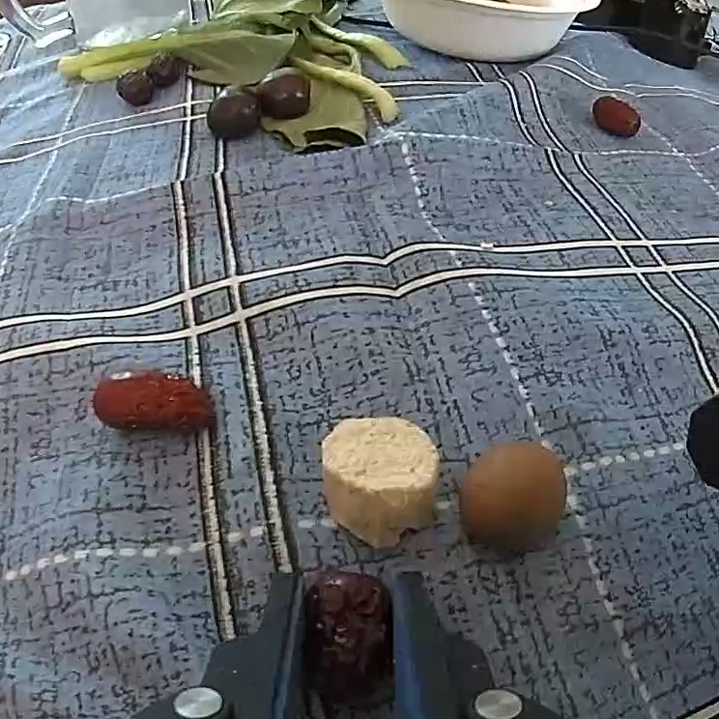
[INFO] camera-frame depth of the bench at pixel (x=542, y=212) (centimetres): 20.2
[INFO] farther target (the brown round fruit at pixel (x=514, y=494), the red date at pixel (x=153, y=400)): red date
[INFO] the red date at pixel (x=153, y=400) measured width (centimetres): 1.6
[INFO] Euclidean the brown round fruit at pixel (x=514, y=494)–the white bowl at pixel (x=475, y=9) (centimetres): 26.4
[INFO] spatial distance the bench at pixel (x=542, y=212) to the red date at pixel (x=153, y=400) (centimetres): 15.5
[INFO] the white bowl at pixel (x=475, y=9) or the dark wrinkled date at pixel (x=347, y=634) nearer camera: dark wrinkled date
